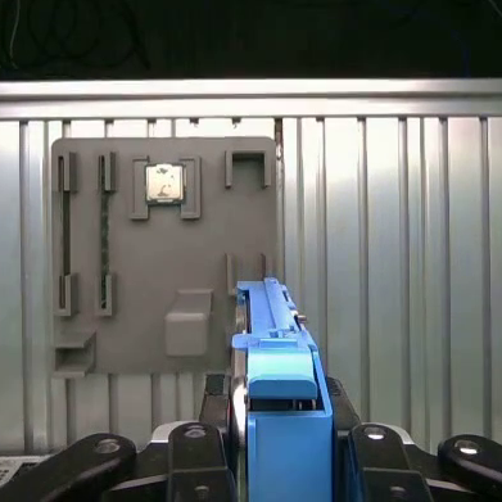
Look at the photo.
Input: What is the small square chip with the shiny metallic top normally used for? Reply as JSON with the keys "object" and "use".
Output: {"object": "computer processor chip", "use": "carrying out a computer's calculations and instructions"}
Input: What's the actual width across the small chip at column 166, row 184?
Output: 0.032 meters
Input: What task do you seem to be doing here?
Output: You seem to be doing an electronics assembly task with a chip on a grey fixture plate.
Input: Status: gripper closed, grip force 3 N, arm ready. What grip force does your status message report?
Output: It reports 3 N.
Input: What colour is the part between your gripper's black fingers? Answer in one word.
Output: Blue
